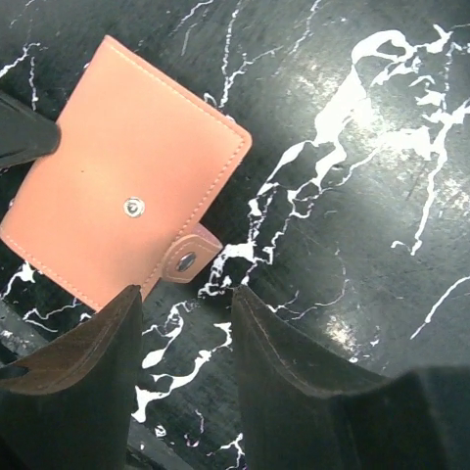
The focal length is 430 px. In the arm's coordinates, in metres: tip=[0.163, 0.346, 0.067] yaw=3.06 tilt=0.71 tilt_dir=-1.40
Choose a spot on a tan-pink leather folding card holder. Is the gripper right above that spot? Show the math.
Tan-pink leather folding card holder: pixel (113, 200)
Going straight down, the gripper lands at: (205, 265)
Error right in the picture ≈ -0.039 m
Error up in the picture ≈ 0.030 m
Picture right, in the arm's axes = (cos(yaw), sin(yaw)) = (cos(3.06), sin(3.06)) = (-0.997, 0.082)
Picture up, in the arm's axes = (-sin(yaw), cos(yaw)) = (-0.082, -0.997)
Move = error right × picture right + error up × picture up = -0.039 × (-0.997, 0.082) + 0.030 × (-0.082, -0.997) = (0.036, -0.033) m
New position = tip + move = (0.163, 0.346) + (0.036, -0.033) = (0.199, 0.313) m
Distance to move = √(0.036² + (-0.033)²) = 0.049 m
Lined up (within 0.02 m)? 0.049 ≥ 0.02, so no
